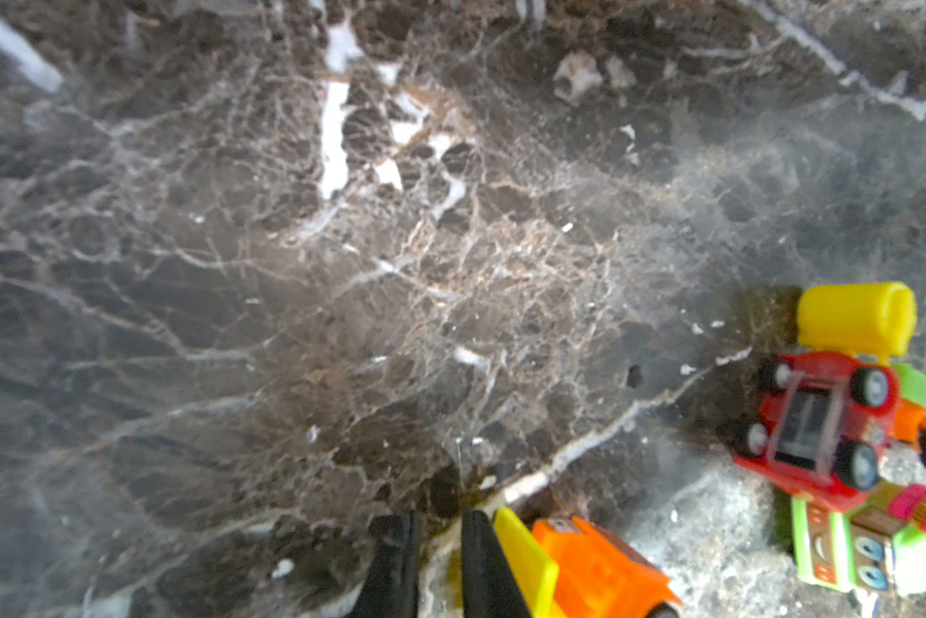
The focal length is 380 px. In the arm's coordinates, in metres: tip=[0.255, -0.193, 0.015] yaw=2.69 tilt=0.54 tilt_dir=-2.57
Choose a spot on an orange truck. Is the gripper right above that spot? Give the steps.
Orange truck: at (597, 582)
Spot straight below the gripper: (433, 515)
Offset right in the image ~ 0.035 m
Offset up in the image ~ -0.011 m
Image right, in the arm's axes = (cos(yaw), sin(yaw)) = (cos(2.69), sin(2.69)) = (-0.900, 0.436)
Image up, in the arm's axes = (-sin(yaw), cos(yaw)) = (-0.436, -0.900)
Move = offset right * image right + offset up * image up = 0.035 * (-0.900, 0.436) + (-0.011) * (-0.436, -0.900) = (-0.027, 0.025) m
New position = tip + move = (0.255, -0.193) + (-0.027, 0.025) = (0.228, -0.168) m
Distance to move = sqrt((-0.027)**2 + 0.025**2) = 0.037 m
Lined up (within 0.02 m)? 0.037 >= 0.02, so no
